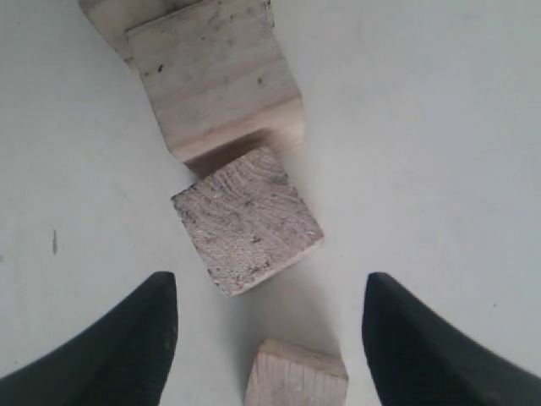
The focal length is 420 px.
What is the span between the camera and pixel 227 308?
21.6cm

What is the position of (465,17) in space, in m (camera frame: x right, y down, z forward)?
(0.109, -0.095, 0.235)

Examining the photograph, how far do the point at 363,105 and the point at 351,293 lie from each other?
10.1 cm

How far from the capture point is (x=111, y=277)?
0.743 ft

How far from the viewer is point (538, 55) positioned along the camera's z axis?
0.226m

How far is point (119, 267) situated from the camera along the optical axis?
8.93 inches

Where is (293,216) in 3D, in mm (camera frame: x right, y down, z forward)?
(10, 12, 173)

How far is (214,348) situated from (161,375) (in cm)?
11.3

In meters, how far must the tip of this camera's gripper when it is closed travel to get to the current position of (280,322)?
0.099

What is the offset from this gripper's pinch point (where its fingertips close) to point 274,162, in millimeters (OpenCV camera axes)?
(3, -42, 57)

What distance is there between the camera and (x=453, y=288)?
20.7 centimetres

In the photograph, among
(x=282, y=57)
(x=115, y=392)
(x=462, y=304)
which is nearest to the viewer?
(x=115, y=392)

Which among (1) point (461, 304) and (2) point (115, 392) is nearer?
(2) point (115, 392)

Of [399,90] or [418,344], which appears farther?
[399,90]

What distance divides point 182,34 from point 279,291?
5.19 inches

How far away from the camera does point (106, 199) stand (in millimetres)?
235

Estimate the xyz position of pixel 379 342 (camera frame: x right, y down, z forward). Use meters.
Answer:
(0.028, 0.039, 0.105)

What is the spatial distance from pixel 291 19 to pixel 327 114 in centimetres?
6.3

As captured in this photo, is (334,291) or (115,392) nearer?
(115,392)

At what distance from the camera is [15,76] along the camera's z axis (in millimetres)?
258

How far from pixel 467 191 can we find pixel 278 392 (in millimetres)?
135

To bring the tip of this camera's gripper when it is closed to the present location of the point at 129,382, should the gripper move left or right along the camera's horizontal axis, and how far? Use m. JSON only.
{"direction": "left", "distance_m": 0.027}

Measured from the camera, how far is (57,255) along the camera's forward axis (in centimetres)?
23.2

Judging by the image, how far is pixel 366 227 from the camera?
217 mm

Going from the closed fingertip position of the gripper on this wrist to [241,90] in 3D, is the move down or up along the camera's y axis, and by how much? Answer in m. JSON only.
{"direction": "up", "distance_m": 0.072}

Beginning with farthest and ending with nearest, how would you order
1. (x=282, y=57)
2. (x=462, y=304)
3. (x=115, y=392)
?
1. (x=462, y=304)
2. (x=282, y=57)
3. (x=115, y=392)

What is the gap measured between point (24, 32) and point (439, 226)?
27.1 cm
